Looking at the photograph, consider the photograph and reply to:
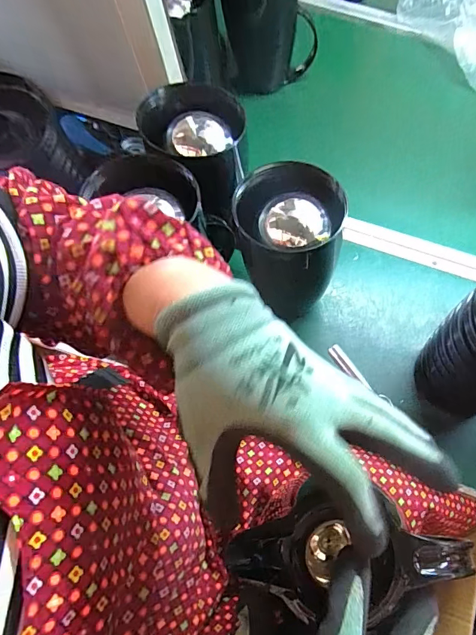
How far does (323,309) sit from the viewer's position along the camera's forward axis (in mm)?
602

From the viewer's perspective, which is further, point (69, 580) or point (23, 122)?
point (23, 122)

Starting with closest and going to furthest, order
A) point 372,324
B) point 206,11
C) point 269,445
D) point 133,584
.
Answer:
point 133,584, point 269,445, point 372,324, point 206,11

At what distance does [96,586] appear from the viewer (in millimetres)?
225

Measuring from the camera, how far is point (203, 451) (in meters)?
0.210

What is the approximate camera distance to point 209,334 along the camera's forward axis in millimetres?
216

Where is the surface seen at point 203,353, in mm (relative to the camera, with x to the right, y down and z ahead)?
(-14, 23, 212)

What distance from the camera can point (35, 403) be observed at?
242mm

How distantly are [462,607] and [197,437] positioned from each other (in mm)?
484

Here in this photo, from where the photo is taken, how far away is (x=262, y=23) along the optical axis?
31.24 inches

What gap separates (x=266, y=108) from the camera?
0.854 metres

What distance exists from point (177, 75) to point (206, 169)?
10.8 cm

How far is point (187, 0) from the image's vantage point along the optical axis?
68.1 centimetres

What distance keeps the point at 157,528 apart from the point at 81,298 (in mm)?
183

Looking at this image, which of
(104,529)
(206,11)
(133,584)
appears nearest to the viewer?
(104,529)

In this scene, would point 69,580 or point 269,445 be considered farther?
point 269,445

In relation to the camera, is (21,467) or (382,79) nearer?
(21,467)

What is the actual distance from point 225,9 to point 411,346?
642 mm

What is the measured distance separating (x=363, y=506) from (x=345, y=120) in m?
0.801

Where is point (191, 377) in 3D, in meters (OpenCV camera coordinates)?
(-0.020, 0.036, 0.211)

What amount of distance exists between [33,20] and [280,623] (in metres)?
0.789

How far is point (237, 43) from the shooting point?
2.738 ft

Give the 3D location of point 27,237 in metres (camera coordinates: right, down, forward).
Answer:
(-0.131, -0.043, 0.308)
